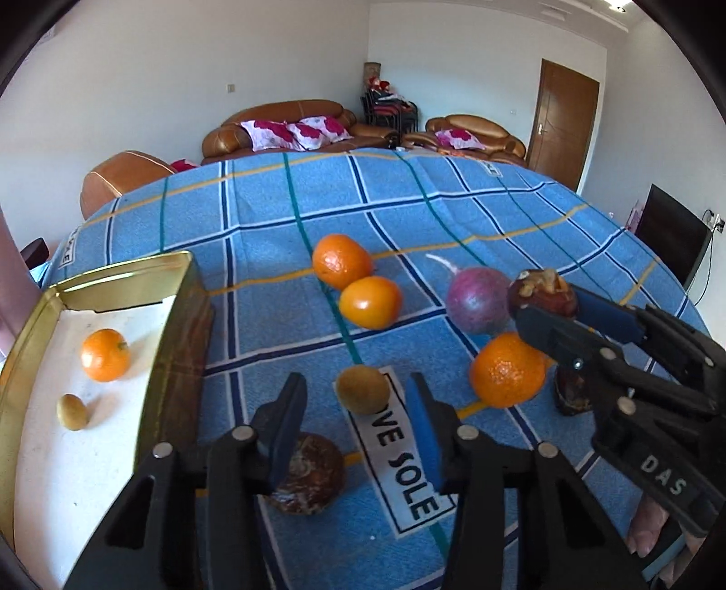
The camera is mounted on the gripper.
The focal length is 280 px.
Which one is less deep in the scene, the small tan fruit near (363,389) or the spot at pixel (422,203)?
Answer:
The closer one is the small tan fruit near (363,389).
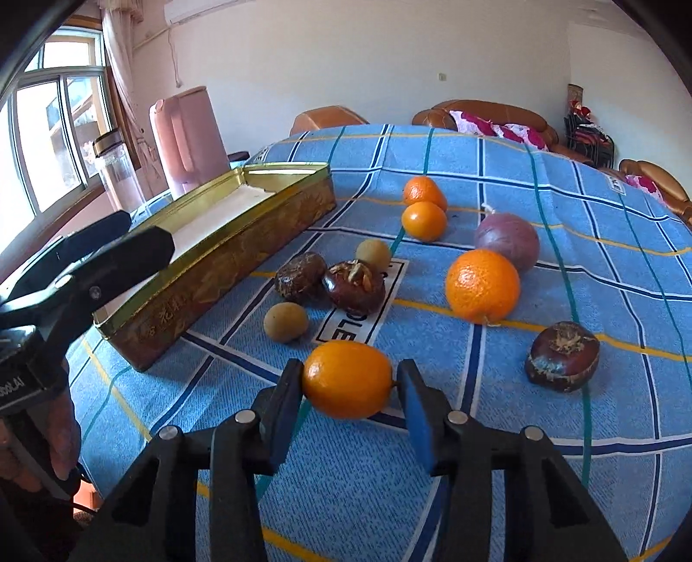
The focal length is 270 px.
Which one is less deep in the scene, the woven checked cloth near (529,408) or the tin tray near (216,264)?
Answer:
The closer one is the woven checked cloth.
